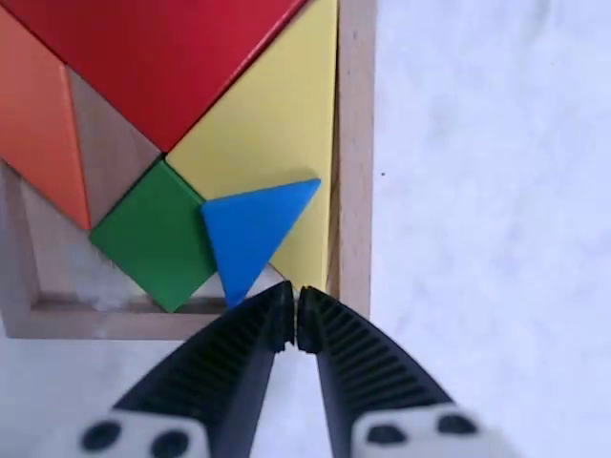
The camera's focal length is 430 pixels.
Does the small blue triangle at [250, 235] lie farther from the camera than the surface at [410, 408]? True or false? True
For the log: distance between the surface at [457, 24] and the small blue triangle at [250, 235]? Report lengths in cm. 8.0 centimetres
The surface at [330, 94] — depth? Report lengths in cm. 11.5 centimetres
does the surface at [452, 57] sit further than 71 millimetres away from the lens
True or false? True
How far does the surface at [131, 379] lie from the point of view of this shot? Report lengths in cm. 15.2 centimetres
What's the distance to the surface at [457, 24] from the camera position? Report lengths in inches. 4.5 inches
